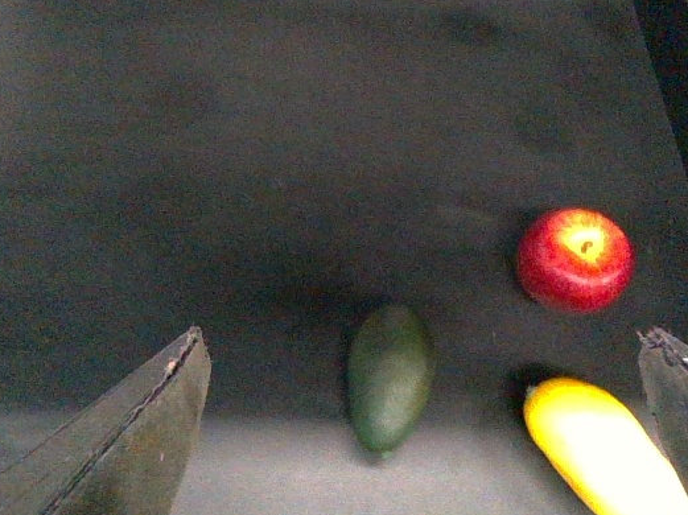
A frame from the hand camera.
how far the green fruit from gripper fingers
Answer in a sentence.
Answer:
From the fingertips, the distance to the green fruit comes to 23.5 centimeters.
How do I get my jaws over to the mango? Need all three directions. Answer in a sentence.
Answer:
The end effector reaches the mango with its fingertips after moving 13.5 centimeters to the right, 21.1 centimeters down and 12.8 centimeters forward.
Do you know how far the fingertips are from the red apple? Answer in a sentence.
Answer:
The straight-line distance between the gripper tips and the red apple is 29.2 centimeters.
